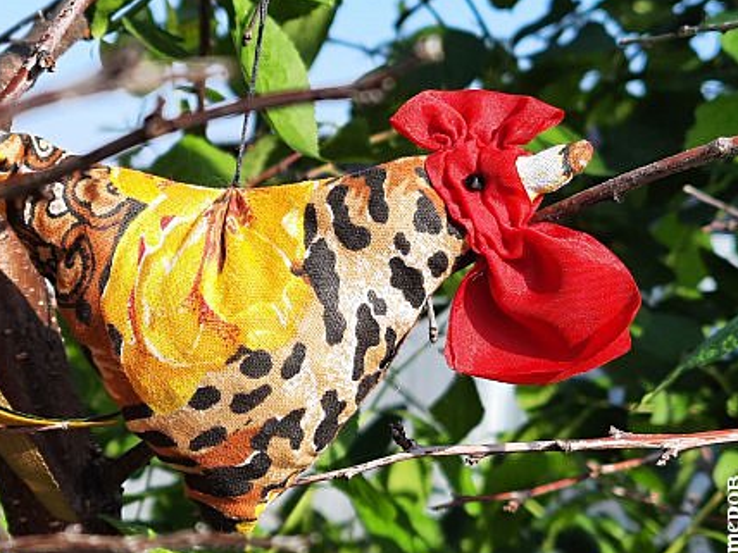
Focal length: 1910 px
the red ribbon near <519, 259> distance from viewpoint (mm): 382
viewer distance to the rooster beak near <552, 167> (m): 0.38
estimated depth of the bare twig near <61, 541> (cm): 29
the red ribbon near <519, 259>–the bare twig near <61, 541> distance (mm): 135
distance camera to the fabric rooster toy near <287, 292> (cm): 37
